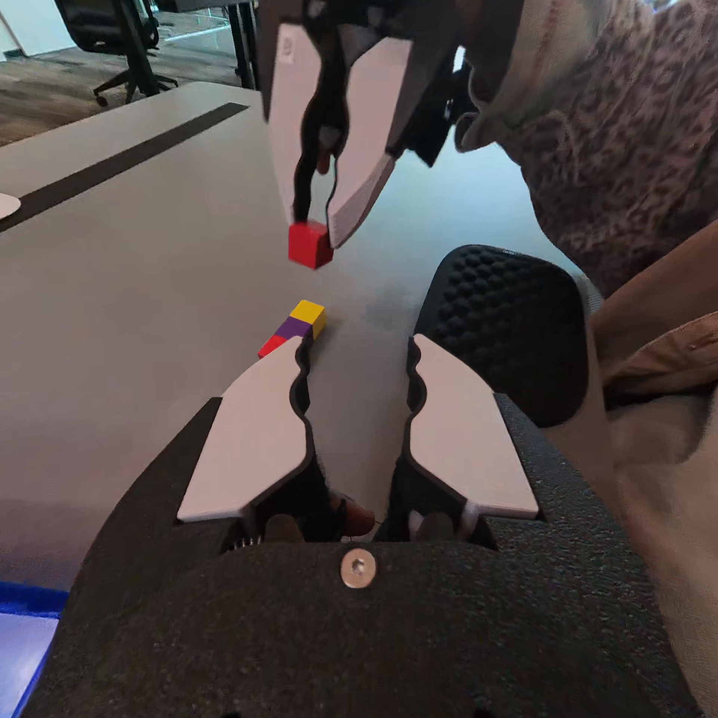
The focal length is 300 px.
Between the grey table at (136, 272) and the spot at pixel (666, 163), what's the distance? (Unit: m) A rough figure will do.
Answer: 0.42 meters
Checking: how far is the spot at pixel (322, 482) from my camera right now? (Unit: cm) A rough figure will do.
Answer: 17 centimeters
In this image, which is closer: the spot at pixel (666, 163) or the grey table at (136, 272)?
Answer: The spot at pixel (666, 163)
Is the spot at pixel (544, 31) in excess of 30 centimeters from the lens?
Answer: No
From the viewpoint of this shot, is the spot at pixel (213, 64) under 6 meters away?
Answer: Yes
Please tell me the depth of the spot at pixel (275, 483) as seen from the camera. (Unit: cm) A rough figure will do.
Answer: 7 centimeters
